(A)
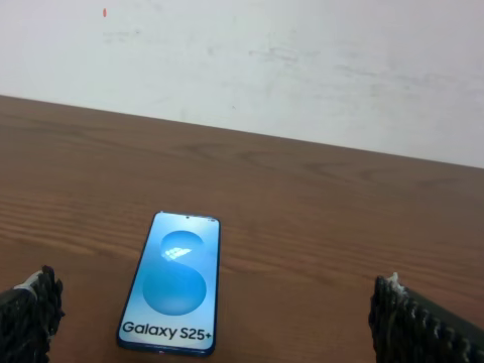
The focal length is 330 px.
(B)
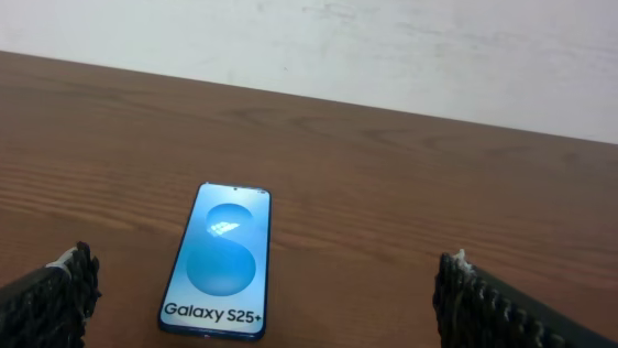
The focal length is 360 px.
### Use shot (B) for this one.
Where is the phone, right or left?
left

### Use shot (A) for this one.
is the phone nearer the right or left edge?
left

